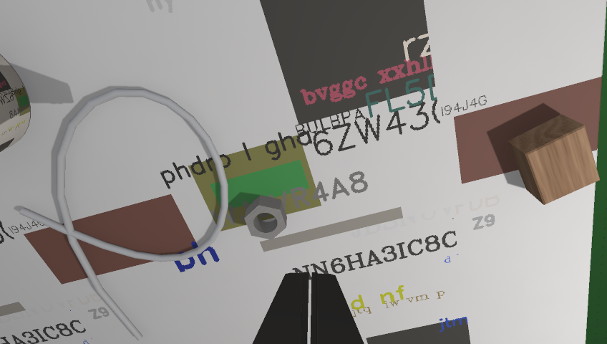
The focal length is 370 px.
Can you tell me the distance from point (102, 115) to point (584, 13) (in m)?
0.292

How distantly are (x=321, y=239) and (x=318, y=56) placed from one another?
132 mm

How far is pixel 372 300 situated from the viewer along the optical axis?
12.01 inches

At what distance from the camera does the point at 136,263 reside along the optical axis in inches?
11.26

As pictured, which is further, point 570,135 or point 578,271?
point 578,271

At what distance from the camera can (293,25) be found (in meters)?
0.211

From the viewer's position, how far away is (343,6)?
0.207 meters

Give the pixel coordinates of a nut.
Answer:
(265,226)

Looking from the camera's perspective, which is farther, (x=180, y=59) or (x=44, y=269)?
(x=44, y=269)

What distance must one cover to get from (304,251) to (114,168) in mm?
147

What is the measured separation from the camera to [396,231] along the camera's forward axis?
0.275 metres

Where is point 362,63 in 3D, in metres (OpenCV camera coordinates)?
(0.035, -0.065, 0.221)

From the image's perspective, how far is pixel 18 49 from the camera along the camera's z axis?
216 millimetres

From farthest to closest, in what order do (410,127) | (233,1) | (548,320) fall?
(548,320), (410,127), (233,1)

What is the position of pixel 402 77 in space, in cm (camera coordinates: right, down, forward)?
(6.0, -5.8, 22.5)

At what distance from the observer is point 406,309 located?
31.0 cm

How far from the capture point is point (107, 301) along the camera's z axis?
0.972 feet

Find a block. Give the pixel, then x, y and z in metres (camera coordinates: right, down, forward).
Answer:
(555, 158), at (0.153, -0.008, 0.224)

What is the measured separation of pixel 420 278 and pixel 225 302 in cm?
15.9
